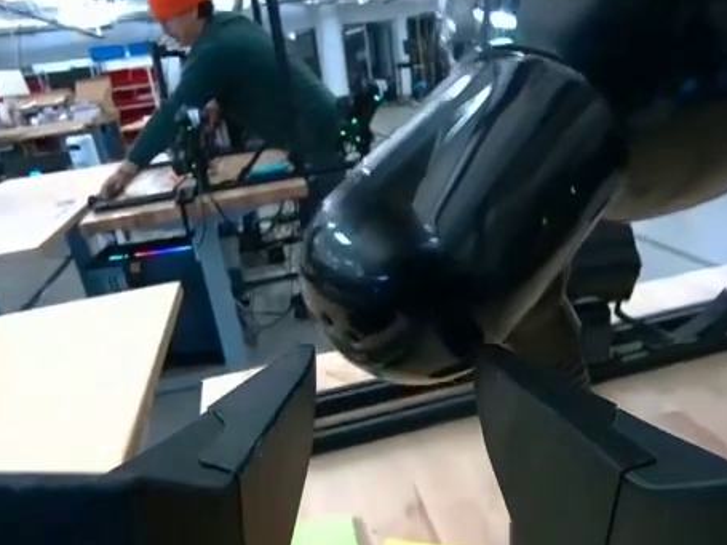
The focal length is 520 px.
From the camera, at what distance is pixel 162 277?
76.56 inches

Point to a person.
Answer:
[224,99]

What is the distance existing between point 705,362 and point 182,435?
0.607 m

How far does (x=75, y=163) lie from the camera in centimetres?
311.2

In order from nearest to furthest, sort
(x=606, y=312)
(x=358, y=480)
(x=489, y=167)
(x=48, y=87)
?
(x=489, y=167) < (x=358, y=480) < (x=606, y=312) < (x=48, y=87)

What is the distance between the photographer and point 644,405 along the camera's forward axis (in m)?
0.487

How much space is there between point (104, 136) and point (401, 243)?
383.3cm

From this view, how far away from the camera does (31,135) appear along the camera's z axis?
3325mm

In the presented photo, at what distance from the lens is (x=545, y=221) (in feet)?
0.359

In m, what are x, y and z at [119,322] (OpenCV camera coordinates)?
(-0.406, 0.082, 0.850)

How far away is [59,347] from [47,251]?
0.820 metres

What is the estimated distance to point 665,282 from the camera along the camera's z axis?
68.8cm

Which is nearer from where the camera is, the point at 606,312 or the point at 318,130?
the point at 606,312

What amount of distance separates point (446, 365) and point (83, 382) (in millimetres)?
700

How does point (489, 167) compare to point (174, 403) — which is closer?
point (489, 167)

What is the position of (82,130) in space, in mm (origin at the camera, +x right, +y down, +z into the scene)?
(-1777, -899, 3228)

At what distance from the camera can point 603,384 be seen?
524 mm

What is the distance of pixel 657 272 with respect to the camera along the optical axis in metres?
2.374
